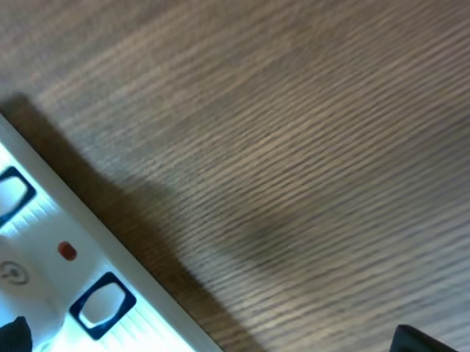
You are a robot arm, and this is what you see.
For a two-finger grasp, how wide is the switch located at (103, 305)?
1 cm

